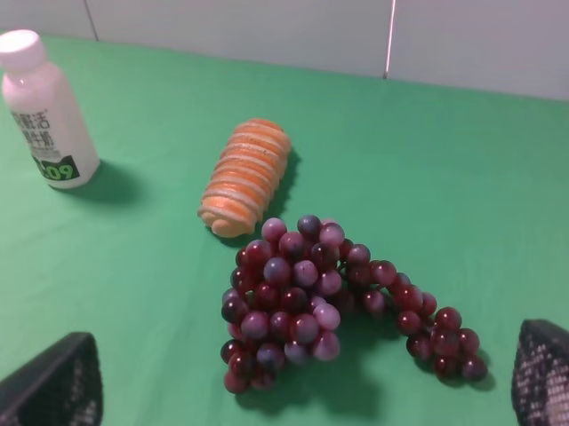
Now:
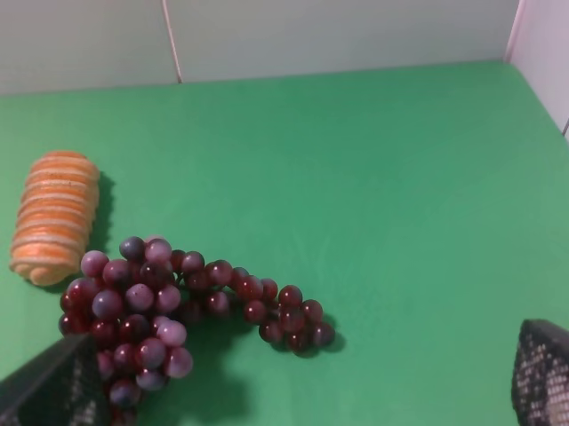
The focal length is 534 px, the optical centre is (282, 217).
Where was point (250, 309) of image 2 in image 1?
[404, 318]
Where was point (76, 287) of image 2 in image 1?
[255, 247]
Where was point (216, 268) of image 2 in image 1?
[381, 267]
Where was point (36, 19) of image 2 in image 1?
out of view
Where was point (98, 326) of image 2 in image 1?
[263, 287]
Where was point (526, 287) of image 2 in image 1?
out of view
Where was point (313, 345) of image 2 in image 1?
[460, 376]
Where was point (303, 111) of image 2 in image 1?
[507, 132]
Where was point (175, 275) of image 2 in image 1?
[338, 262]
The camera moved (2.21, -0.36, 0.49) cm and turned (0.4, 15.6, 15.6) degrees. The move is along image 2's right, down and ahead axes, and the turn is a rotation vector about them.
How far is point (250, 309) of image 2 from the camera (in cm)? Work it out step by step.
Same point in image 1: (404, 318)
Lens distortion: small
Corrected for the turn = (404, 318) rotated by (-0.4, -15.6, -15.6) degrees = (281, 303)
Shift in x = 281 − 250 = 31 px
Pixels from centre = 281 − 282 = -1 px
Depth = (focal length × move right − pixels from centre × move ahead) / shift = (534 × 2.21 − (-1) × 0.49) / 31 = (1180.14 − (-0.49)) / 31 = 1180.63 / 31 = 38.1 cm
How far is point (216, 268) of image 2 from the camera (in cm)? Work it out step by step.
Same point in image 1: (381, 267)
Lens distortion: small
Corrected for the turn = (381, 267) rotated by (-0.4, -15.6, -15.6) degrees = (246, 261)
Shift in x = 246 − 216 = 30 px
Pixels from centre = 246 − 282 = -36 px
Depth = (focal length × move right − pixels from centre × move ahead) / shift = (534 × 2.21 − (-36) × 0.49) / 30 = (1180.14 − (-17.64)) / 30 = 1197.78 / 30 = 39.9 cm
